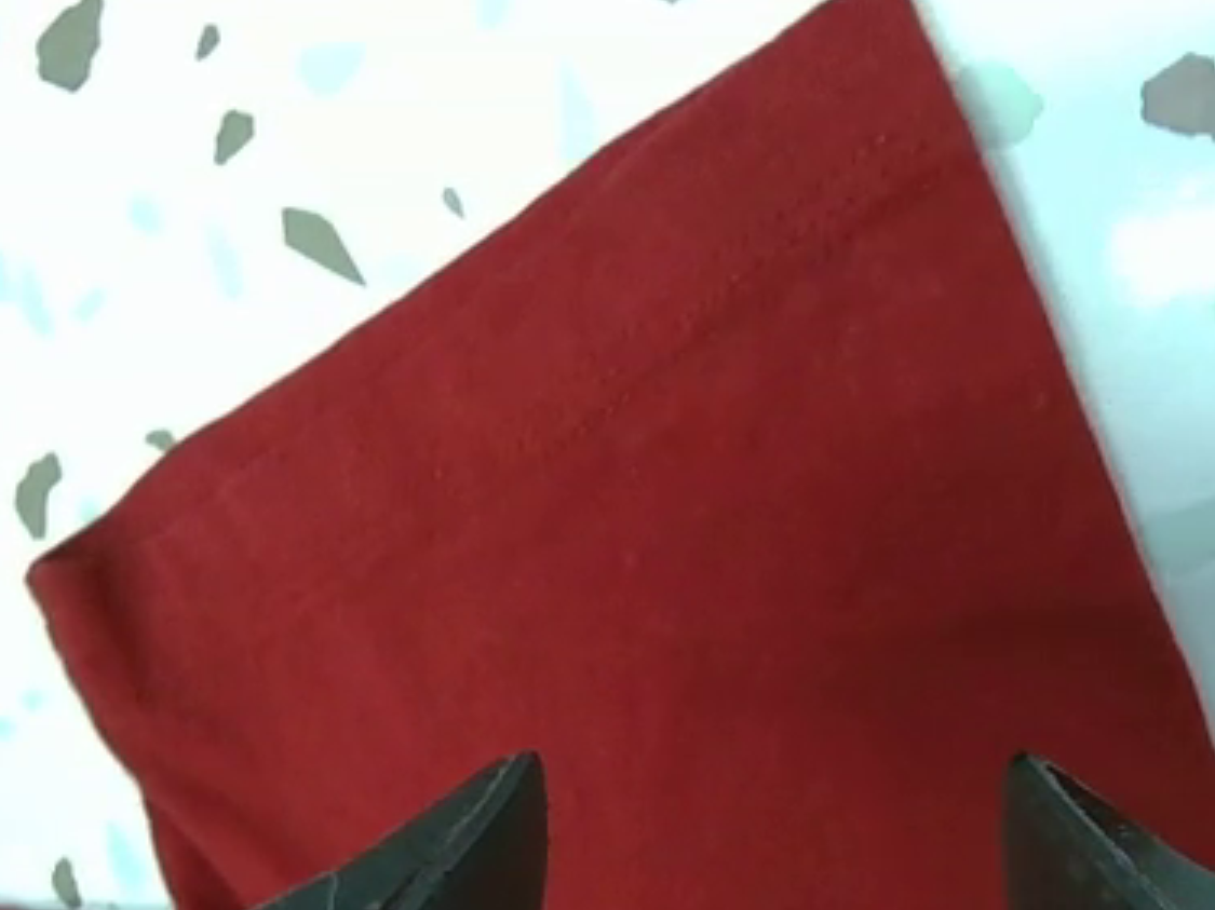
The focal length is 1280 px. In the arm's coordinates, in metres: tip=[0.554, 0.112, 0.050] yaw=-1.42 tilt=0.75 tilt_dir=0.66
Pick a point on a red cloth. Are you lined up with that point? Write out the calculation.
Red cloth: at (707, 497)
Going straight down, the gripper lands at: (861, 713)
Gap right in the picture ≈ -0.022 m
Gap up in the picture ≈ 0.029 m
Picture right, in the arm's axes = (cos(yaw), sin(yaw)) = (cos(-1.42), sin(-1.42)) = (0.150, -0.989)
Picture up, in the arm's axes = (-sin(yaw), cos(yaw)) = (0.989, 0.150)
Move = gap right × picture right + gap up × picture up = -0.022 × (0.150, -0.989) + 0.029 × (0.989, 0.150) = (0.025, 0.026) m
Goal = tip + move = (0.554, 0.112) + (0.025, 0.026) = (0.579, 0.138) m
Length of the move = √(0.025² + 0.026²) = 0.036 m
Lined up (within 0.02 m)? 0.036 ≥ 0.02, so no
